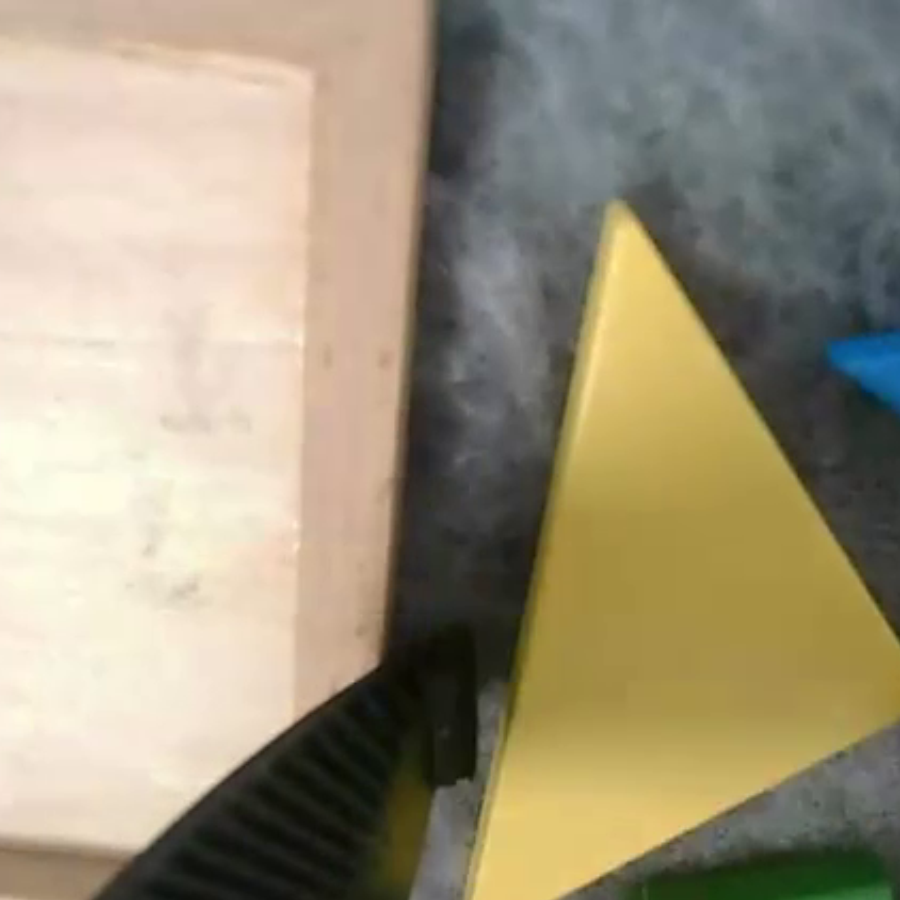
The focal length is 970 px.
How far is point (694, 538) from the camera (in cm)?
10.4
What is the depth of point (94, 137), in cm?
9.6
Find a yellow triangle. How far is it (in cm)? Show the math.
Pixel: (706, 645)
Opposite edges: (537, 570), (898, 645)
Apparent span = √((898 − 537)² + (645 − 570)²) = 369 px
Physical span ≈ 4.2 cm
Depth = focal length × physical span / apparent span = 970 × 4.2 / 369 = 11.0 cm
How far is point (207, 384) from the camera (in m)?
0.106
